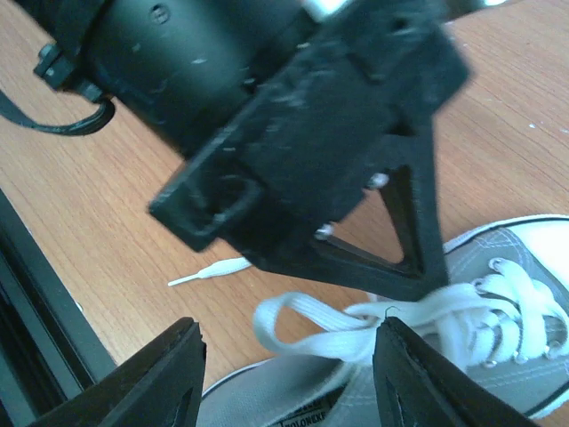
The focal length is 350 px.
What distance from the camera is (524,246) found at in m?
0.176

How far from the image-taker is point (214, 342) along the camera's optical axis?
7.61 inches

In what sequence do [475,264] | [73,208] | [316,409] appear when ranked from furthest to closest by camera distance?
[73,208], [475,264], [316,409]

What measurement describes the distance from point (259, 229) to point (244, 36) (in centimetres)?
4.5

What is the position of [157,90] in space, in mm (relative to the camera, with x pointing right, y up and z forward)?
(-29, 28, 79)

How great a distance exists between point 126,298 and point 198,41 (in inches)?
6.75

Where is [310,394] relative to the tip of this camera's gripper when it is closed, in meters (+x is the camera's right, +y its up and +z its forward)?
(0.009, -0.036, 0.038)

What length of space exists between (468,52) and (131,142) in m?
0.290

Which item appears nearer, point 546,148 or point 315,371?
point 315,371

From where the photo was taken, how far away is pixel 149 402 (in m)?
0.060

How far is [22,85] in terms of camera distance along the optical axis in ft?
0.884

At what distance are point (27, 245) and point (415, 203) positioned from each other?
229 mm

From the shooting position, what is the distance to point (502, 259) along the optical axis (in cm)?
17.2

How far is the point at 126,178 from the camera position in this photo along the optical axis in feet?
0.776

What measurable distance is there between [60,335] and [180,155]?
164mm

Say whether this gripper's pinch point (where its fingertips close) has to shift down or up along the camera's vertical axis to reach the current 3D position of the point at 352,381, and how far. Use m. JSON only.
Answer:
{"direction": "down", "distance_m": 0.031}

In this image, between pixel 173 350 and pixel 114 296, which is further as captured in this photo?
pixel 114 296

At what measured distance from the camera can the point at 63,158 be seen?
0.242 meters

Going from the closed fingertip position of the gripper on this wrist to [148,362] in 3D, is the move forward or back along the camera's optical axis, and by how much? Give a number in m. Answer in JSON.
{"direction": "back", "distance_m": 0.030}

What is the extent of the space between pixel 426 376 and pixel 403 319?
0.226 ft

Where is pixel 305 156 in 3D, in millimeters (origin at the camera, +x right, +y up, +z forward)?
(4, 10, 64)

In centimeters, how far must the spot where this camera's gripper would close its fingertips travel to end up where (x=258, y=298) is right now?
11.2

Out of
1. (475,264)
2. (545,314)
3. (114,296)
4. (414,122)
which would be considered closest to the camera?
(414,122)

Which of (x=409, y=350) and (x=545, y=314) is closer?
(x=409, y=350)

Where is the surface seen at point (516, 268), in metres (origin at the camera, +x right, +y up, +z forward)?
(0.108, -0.026, 0.161)

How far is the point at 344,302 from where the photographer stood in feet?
0.671

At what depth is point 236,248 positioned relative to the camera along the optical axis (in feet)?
0.295
